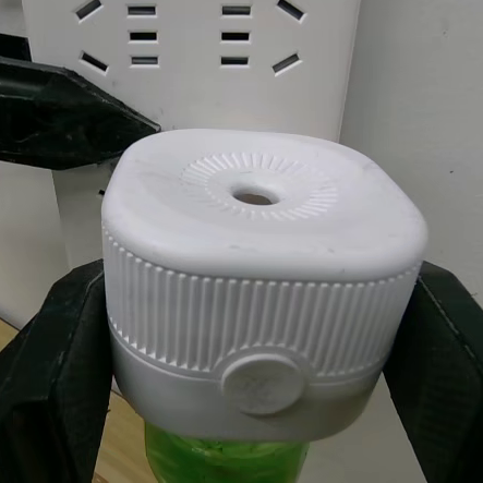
For my lab report, what is the width of the mosquito repellent heater at pixel (262, 288)?
5.1 cm
The green liquid bottle at pixel (228, 458) and the mosquito repellent heater at pixel (262, 288): which of them is farther from the lens?
the green liquid bottle
Any idea how far the green liquid bottle at pixel (228, 458) is from the mosquito repellent heater at pixel (262, 288)?
4.6 cm
